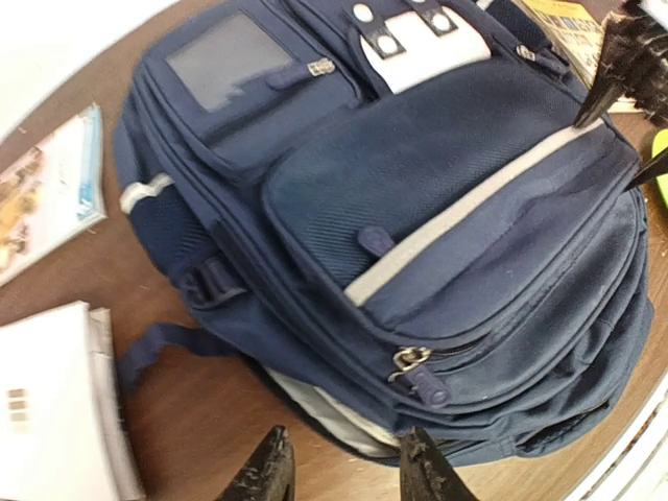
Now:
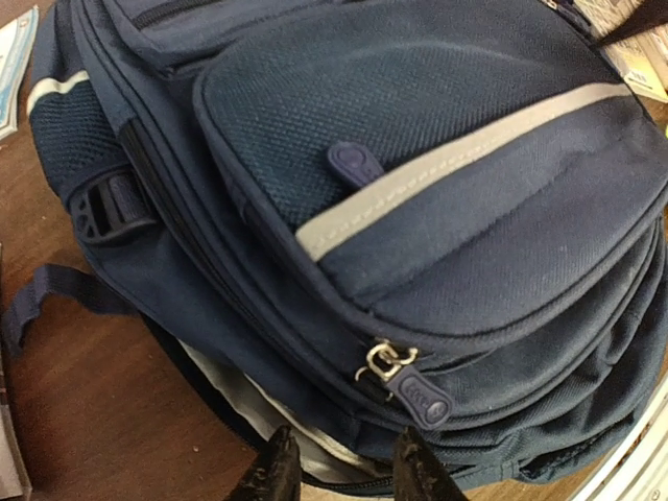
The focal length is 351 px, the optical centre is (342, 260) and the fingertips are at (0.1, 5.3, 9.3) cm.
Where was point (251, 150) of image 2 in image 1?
[309, 240]
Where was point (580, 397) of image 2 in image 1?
[557, 389]
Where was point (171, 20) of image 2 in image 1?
[231, 137]
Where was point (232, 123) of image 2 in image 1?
[293, 222]
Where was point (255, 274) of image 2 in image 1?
[320, 320]
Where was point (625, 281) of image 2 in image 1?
[596, 297]
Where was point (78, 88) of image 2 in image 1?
[166, 191]
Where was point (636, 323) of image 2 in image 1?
[608, 329]
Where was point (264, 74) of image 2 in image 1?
[309, 184]
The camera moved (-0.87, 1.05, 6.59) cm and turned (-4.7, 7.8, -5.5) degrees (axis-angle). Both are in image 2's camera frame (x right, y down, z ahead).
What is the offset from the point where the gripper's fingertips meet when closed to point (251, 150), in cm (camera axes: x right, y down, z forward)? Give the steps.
Match in image 1: (309, 240)
Lens distortion: too large to triangulate
Estimated depth ~ 9.5 cm
Right of the camera ~ -2.6 cm
Down from the camera ~ -3.2 cm
From the fingertips = (right, down, depth) - fingertips = (-2.6, -3.2, 9.5) - (0.1, 5.3, 9.3) = (-2.7, -8.5, 0.2) cm
Would the fingertips close on that exact spot? no
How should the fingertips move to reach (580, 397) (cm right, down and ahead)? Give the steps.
Match in image 1: (557, 389)
Lens distortion: too large to triangulate
Estimated depth ~ 11.4 cm
Right of the camera ~ 9.8 cm
Down from the camera ~ 5.6 cm
From the fingertips = (right, down, depth) - fingertips = (9.8, 5.6, 11.4) - (0.1, 5.3, 9.3) = (9.7, 0.3, 2.1) cm
Would the fingertips close on that exact spot? no
